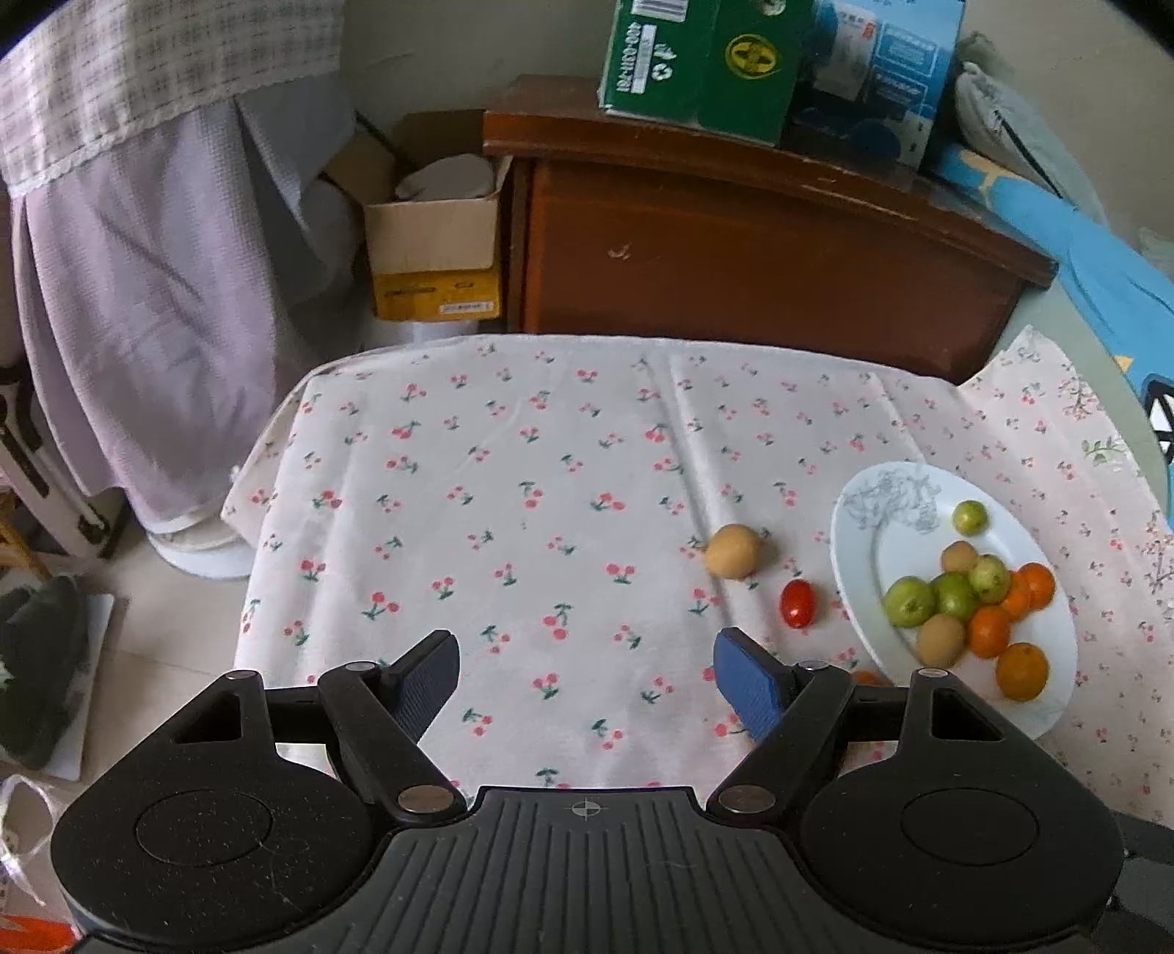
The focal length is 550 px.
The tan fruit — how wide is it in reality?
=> The tan fruit: about 2.8 centimeters.
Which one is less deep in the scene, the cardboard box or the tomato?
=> I'd say the tomato.
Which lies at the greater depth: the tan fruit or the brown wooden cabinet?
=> That would be the brown wooden cabinet.
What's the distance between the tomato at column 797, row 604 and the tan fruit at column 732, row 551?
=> 4.2 centimeters or so.
